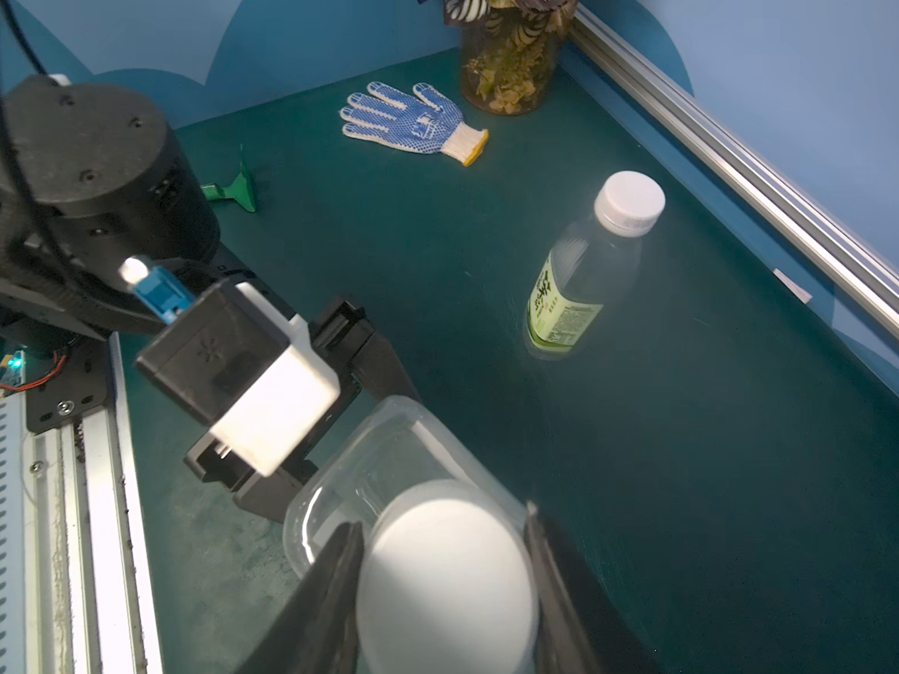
[request] With y growing downward, would a filter keeping objects whose y is smaller than the y of the slim bottle at pixel (590, 269) keep the blue-dotted work glove?
[reply] yes
[request] A rope from the camera is just long enough to reach the slim bottle at pixel (590, 269). Would it reach the blue-dotted work glove too?
[reply] no
[request] If the photo is trimmed a little at a time from the top, which of the blue-dotted work glove or the slim bottle at pixel (590, 269) gets cut off first?
[reply] the blue-dotted work glove
[request] From the camera's view, would pushing the slim bottle at pixel (590, 269) on its left side make it slide toward the blue-dotted work glove?
[reply] no
[request] To check whether a tray fits between them, you run a ruler from the blue-dotted work glove toward the slim bottle at pixel (590, 269). Which way in the picture does it point, right or left?
[reply] right
[request] To make 'the white bottle cap at pixel (628, 205) is ___ the camera than the blue-dotted work glove' false, which would you put in the blank, closer to or farther from?
[reply] farther from
